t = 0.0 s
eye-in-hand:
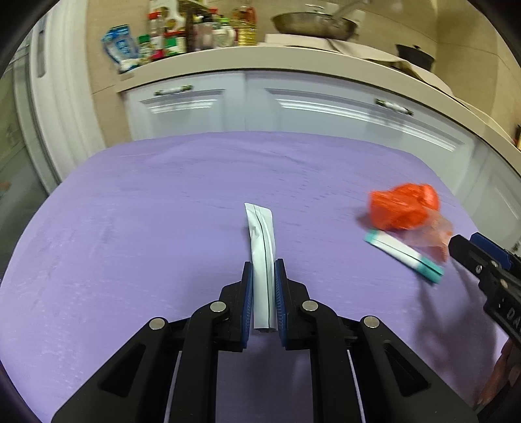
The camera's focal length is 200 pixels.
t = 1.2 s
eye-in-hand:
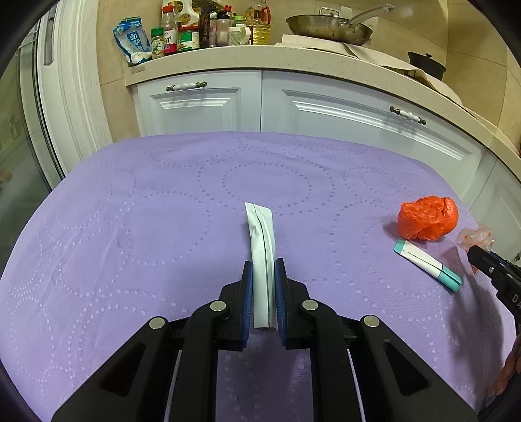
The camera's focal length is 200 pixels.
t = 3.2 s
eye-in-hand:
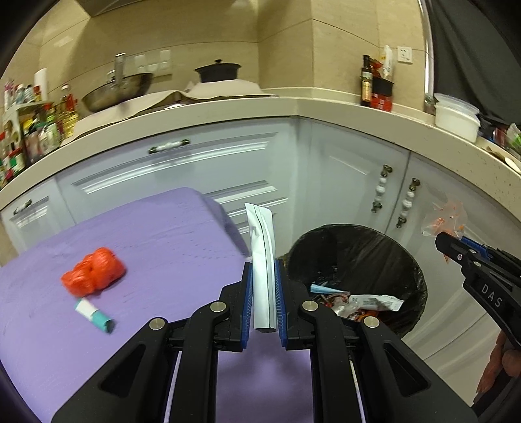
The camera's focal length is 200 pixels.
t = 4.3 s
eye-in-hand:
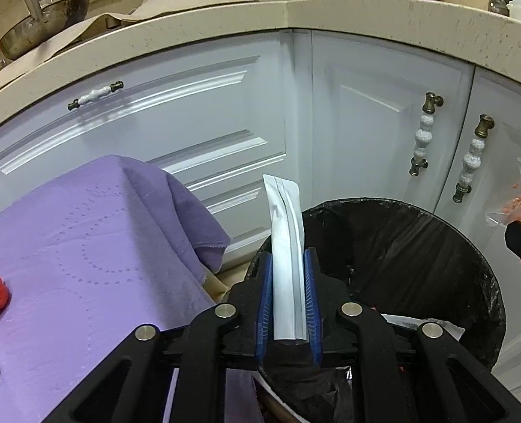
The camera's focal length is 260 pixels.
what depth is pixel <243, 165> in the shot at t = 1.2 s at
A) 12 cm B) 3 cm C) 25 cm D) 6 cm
C
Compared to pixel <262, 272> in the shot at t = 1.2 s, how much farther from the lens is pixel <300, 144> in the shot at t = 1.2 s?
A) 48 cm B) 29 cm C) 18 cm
C
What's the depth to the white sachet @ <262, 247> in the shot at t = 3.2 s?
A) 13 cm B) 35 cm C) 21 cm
A
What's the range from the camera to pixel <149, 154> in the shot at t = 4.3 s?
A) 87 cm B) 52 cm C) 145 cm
B
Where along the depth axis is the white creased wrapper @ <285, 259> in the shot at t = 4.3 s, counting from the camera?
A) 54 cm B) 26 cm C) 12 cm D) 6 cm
C
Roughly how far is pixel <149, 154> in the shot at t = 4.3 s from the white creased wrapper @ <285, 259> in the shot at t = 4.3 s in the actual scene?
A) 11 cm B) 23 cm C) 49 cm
C
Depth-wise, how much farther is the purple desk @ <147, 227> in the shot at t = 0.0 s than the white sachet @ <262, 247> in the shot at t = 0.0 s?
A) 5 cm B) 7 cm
A
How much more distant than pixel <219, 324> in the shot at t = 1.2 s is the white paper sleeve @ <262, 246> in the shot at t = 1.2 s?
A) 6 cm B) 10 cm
A
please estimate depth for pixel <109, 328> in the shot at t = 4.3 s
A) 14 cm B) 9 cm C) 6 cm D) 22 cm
A
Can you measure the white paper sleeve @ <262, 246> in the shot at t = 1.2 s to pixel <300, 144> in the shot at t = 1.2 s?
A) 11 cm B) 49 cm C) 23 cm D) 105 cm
C
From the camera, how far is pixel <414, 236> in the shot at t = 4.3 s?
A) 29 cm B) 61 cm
A
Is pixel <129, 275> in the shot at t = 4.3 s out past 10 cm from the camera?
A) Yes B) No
A
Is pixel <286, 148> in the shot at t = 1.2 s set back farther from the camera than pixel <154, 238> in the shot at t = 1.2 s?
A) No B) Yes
B
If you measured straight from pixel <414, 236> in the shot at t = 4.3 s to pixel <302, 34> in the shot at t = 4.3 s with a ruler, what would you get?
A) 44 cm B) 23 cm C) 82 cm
A
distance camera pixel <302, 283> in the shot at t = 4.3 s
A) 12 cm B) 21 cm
A
